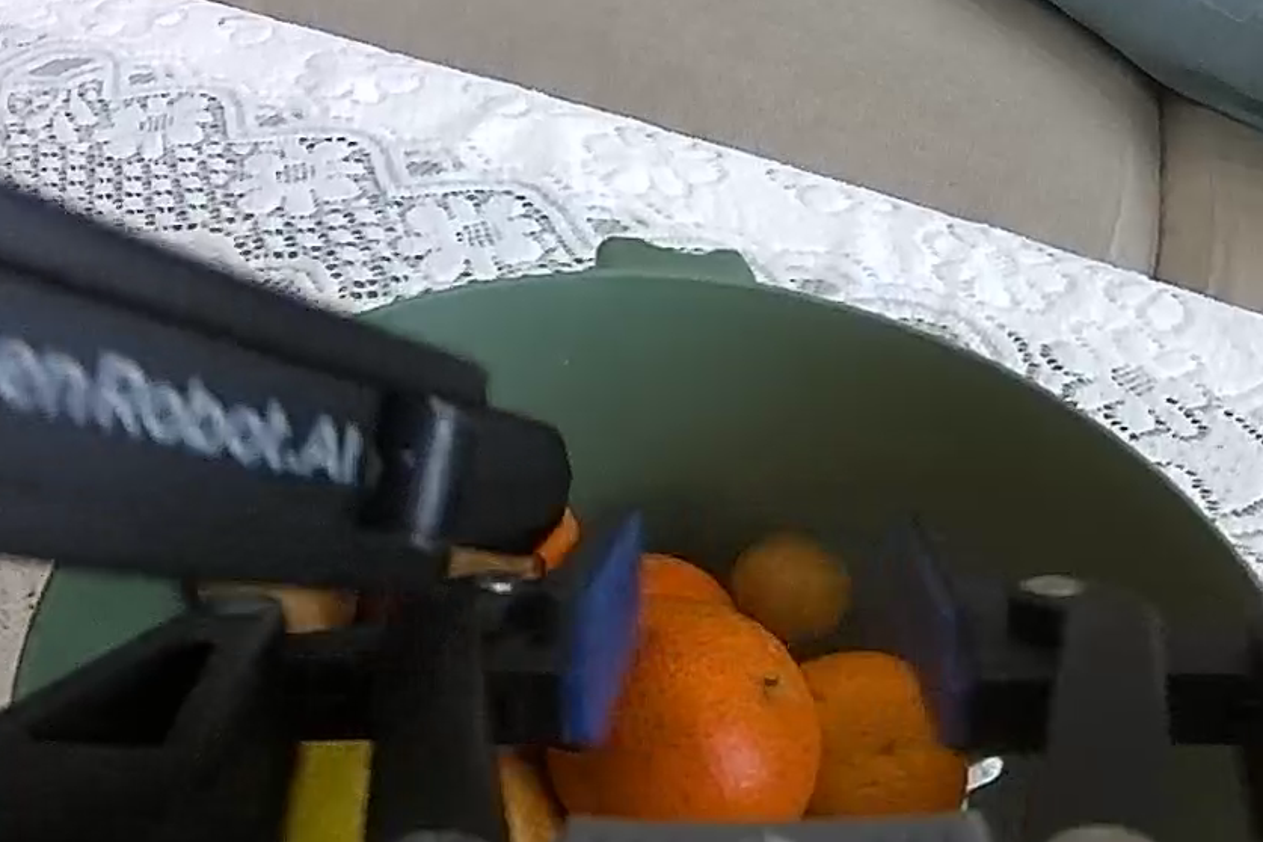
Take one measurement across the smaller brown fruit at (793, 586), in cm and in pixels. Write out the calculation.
Actual span ≈ 2.6 cm
Edge pixels: (744, 549), (841, 622)
Span in pixels = √((841 − 744)² + (622 − 549)²) = 121 px
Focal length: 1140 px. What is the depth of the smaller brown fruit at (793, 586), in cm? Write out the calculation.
Depth = focal length × actual span / span in pixels = 1140 × 2.6 / 121 = 24.5 cm
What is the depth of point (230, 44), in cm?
46.7
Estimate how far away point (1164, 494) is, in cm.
19.6
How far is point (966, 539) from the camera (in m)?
0.219
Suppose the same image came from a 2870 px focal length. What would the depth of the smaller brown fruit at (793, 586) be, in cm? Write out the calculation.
Depth = focal length × actual span / span in pixels = 2870 × 2.6 / 121 = 61.7 cm
